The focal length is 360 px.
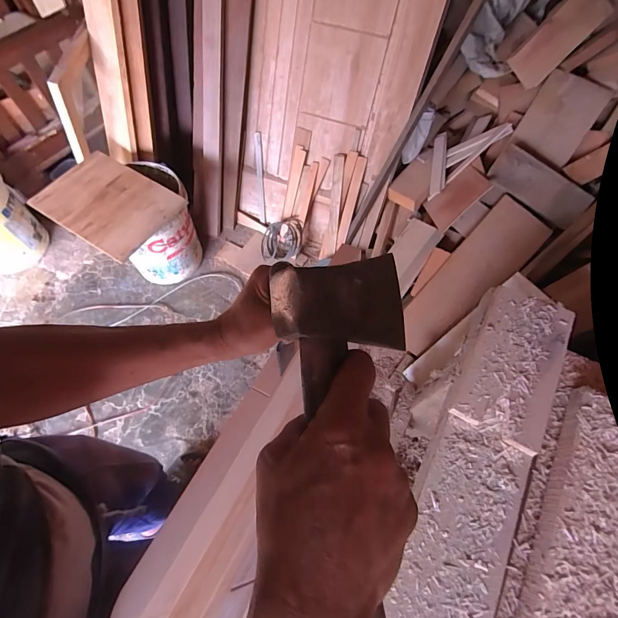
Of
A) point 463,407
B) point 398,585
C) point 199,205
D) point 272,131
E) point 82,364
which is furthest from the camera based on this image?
point 199,205

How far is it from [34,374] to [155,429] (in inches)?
40.19

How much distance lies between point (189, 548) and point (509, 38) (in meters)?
1.623

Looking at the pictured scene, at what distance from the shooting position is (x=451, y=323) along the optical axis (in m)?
1.211

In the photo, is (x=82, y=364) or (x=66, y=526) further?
(x=66, y=526)

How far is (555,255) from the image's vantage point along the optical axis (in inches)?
42.80

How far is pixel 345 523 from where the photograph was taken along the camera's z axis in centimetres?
18.0

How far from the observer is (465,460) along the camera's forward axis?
568mm

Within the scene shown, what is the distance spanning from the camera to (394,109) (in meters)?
1.168

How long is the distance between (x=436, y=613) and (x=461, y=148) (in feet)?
4.348

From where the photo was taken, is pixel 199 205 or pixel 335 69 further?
pixel 199 205

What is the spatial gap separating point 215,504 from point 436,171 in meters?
1.266

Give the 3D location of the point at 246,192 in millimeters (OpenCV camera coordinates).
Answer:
(-267, -494, 1519)

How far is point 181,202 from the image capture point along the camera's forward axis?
1.163 metres

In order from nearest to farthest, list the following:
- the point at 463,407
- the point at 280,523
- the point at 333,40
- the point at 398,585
the point at 280,523
the point at 398,585
the point at 463,407
the point at 333,40

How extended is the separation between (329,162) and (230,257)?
0.551m

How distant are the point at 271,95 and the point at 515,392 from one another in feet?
4.064

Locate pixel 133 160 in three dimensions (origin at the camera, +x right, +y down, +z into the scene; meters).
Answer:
(-0.629, -0.531, 1.283)

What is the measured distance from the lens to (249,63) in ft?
4.051

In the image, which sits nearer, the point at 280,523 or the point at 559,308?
the point at 280,523

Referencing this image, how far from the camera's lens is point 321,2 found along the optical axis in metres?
1.098

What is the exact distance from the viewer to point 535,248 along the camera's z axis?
1.136 meters

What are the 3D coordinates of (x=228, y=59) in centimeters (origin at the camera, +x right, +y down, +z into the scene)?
(-27.8, -86.0, 123.3)
